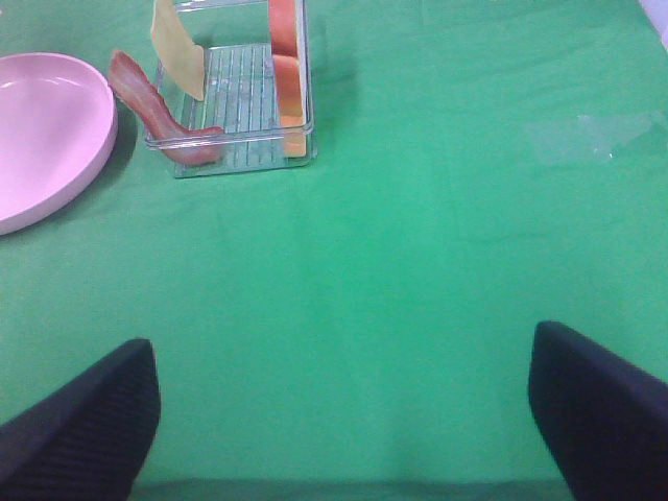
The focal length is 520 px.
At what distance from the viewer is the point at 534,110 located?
45.1 cm

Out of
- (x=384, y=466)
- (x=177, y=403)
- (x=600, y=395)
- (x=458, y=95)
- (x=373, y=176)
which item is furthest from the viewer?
(x=458, y=95)

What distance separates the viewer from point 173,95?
495 millimetres

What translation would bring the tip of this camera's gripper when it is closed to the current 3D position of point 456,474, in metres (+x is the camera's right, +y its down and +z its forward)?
(0.065, 0.099, 0.183)

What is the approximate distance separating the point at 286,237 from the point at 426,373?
0.143 m

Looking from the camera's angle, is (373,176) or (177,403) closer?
(177,403)

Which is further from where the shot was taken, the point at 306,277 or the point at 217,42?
the point at 217,42

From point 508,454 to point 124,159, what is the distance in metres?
0.372

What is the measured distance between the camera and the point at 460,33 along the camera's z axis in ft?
1.691

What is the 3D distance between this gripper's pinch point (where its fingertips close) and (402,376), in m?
0.225

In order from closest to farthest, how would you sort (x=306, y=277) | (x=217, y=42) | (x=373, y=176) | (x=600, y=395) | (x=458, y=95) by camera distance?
(x=600, y=395) < (x=306, y=277) < (x=373, y=176) < (x=458, y=95) < (x=217, y=42)

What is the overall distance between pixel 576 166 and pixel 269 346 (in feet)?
0.902

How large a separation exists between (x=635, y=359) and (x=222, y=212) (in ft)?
0.996

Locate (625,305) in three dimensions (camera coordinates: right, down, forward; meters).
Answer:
(0.192, 0.049, 0.347)

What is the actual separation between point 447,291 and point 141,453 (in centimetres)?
27.8

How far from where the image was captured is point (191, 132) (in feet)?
1.366

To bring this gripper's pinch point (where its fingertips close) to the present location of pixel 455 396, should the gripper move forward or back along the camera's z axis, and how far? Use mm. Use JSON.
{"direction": "forward", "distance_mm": 207}

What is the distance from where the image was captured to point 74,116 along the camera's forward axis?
47.6 centimetres

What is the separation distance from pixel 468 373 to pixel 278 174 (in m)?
0.215

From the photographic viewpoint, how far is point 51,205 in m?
0.408

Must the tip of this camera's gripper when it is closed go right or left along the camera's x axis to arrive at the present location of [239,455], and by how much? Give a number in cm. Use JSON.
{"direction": "left", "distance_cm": 6.1}

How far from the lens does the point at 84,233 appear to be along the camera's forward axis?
413 mm

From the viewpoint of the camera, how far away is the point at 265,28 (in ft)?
1.802

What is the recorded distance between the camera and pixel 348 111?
46.8 centimetres

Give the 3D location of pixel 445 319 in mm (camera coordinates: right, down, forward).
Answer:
(75, 60, 350)

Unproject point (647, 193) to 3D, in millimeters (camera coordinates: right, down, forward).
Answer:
(236, -28, 395)
